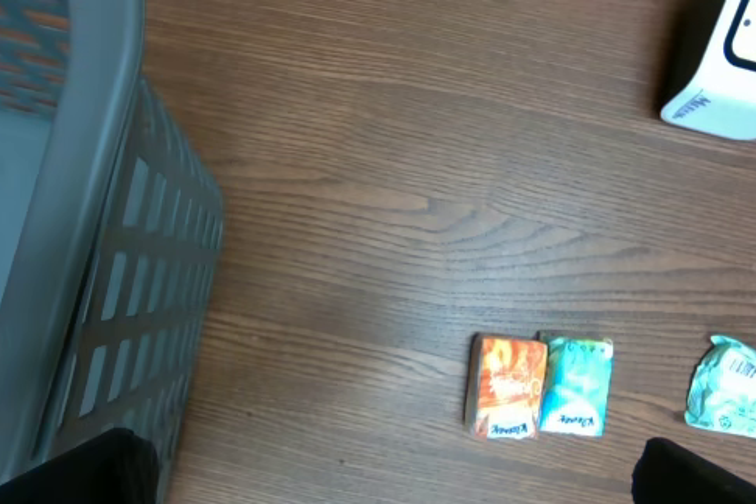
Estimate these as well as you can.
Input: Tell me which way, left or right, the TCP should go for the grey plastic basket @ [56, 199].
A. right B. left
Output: B
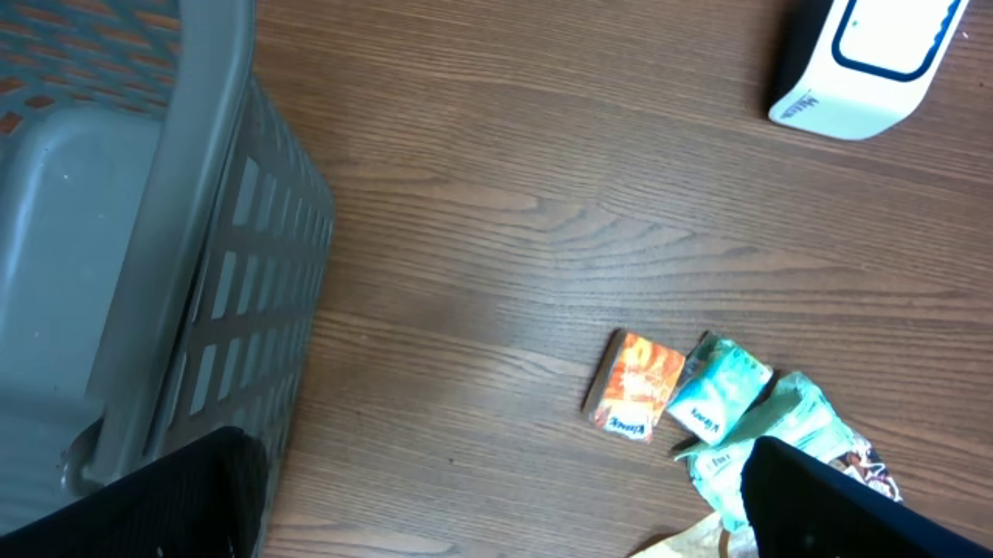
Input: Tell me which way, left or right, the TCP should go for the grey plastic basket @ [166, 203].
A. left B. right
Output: A
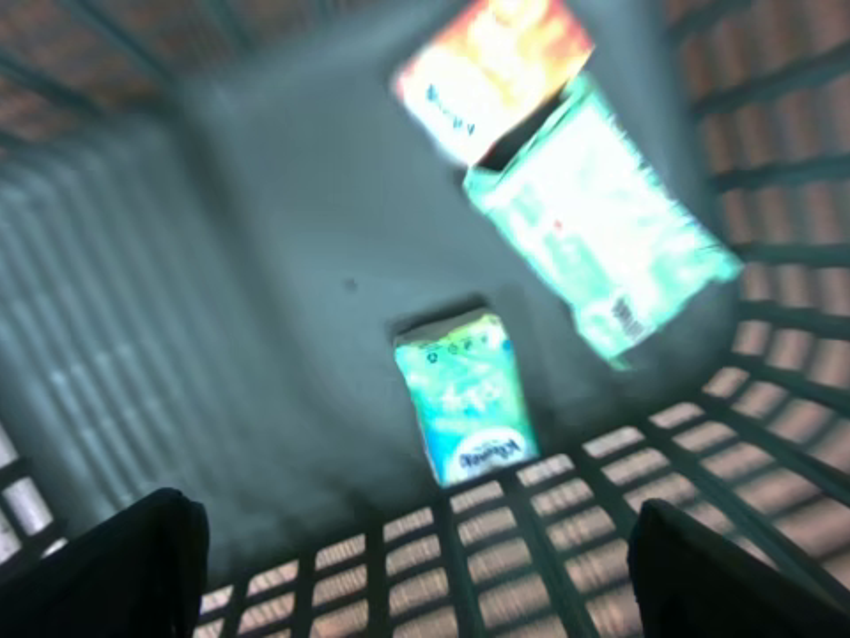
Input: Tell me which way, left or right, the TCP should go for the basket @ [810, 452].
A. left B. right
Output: B
